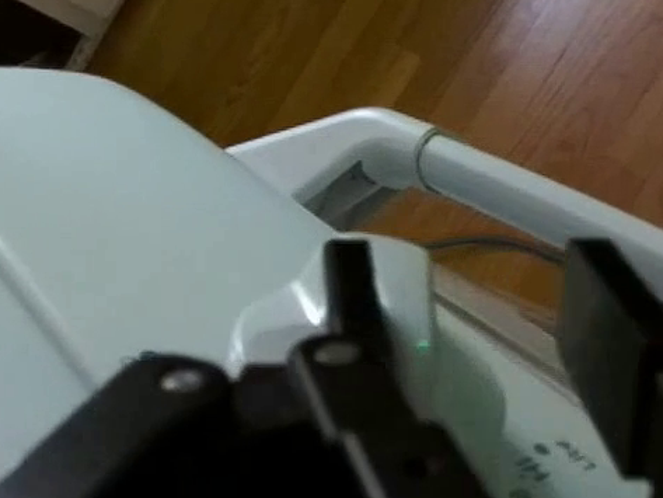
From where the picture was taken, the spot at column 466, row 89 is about 1278 millimeters away.
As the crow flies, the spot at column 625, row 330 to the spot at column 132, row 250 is 116 millimeters.
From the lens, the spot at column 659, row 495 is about 137 millimeters away.
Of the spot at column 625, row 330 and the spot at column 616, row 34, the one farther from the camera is the spot at column 616, row 34.
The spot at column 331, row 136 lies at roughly 326 millimeters from the camera.
